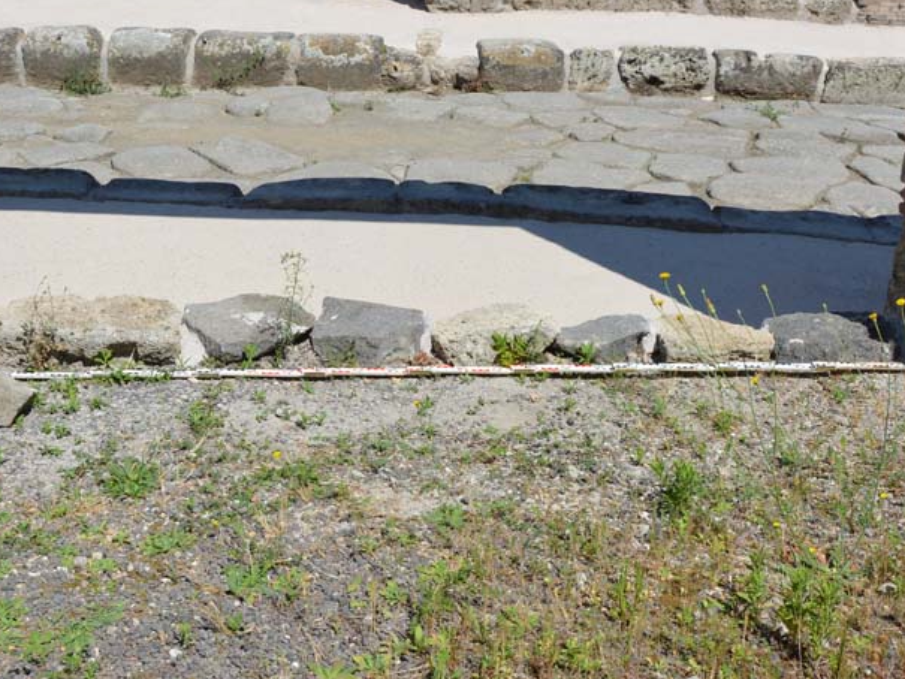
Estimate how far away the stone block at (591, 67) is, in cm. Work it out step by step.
Edge pixels: (566, 69), (617, 69)
Actual span ~ 34.3 cm
Apparent span = 617 - 566 = 51 px
Focal length ~ 1290 px
Depth = focal length * actual span / apparent span = 1290 * 34.3 / 51 = 867.6 cm
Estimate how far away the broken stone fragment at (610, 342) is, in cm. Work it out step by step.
Edge pixels: (553, 341), (655, 337)
Actual span ~ 35.9 cm
Apparent span = sqrt((655 - 553)**2 + (341 - 337)**2) = 102 px
Depth = focal length * actual span / apparent span = 1290 * 35.9 / 102 = 454.0 cm
